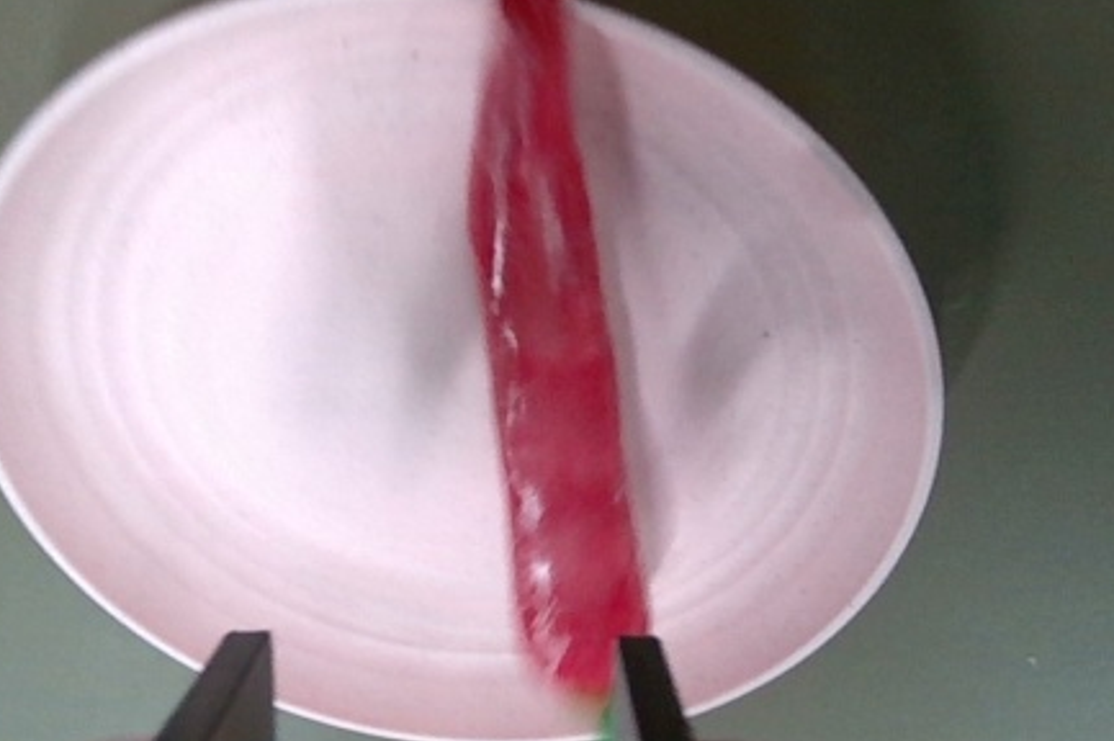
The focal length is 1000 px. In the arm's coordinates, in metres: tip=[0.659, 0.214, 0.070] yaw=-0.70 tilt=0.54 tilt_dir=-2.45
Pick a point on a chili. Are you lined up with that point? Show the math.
Chili: at (557, 371)
Spot straight below the gripper: (487, 407)
Error right in the picture ~ 0.016 m
Error up in the picture ~ 0.024 m
Picture right, in the arm's axes = (cos(yaw), sin(yaw)) = (cos(-0.70), sin(-0.70)) = (0.765, -0.644)
Picture up, in the arm's axes = (-sin(yaw), cos(yaw)) = (0.644, 0.765)
Move = error right * picture right + error up * picture up = 0.016 * (0.765, -0.644) + 0.024 * (0.644, 0.765) = (0.028, 0.008) m
Target = tip + move = (0.659, 0.214) + (0.028, 0.008) = (0.687, 0.222) m
Distance to move = sqrt(0.028**2 + 0.008**2) = 0.029 m
Lined up (within 0.02 m)? 0.029 >= 0.02, so no
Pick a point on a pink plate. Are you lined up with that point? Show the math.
Pink plate: at (240, 400)
Spot straight below the gripper: (487, 407)
Error right in the picture ~ -0.057 m
Error up in the picture ~ -0.002 m
Picture right, in the arm's axes = (cos(yaw), sin(yaw)) = (cos(-0.70), sin(-0.70)) = (0.765, -0.644)
Picture up, in the arm's axes = (-sin(yaw), cos(yaw)) = (0.644, 0.765)
Move = error right * picture right + error up * picture up = -0.057 * (0.765, -0.644) + (-0.002) * (0.644, 0.765) = (-0.045, 0.035) m
Target = tip + move = (0.659, 0.214) + (-0.045, 0.035) = (0.614, 0.249) m
Distance to move = sqrt((-0.045)**2 + 0.035**2) = 0.057 m
Lined up (within 0.02 m)? 0.057 >= 0.02, so no
